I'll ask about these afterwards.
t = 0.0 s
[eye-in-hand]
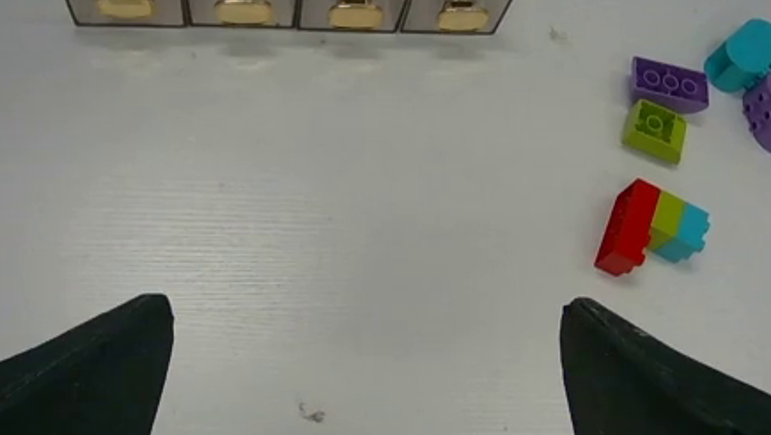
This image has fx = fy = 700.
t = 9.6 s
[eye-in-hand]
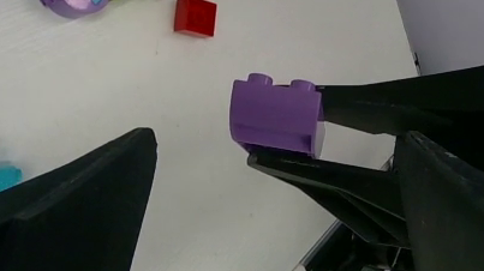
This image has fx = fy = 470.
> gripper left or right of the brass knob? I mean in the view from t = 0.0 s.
right
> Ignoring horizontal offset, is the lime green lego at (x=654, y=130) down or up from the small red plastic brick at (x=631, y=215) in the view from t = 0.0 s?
up
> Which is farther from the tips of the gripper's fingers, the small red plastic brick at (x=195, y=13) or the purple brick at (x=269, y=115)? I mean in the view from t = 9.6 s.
the small red plastic brick
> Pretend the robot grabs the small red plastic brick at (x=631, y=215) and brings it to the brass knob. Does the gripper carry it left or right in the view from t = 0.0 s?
left
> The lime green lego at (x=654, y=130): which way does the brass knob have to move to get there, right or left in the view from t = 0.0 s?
right
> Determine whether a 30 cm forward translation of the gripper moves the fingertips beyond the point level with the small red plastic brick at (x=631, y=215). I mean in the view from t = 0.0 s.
yes
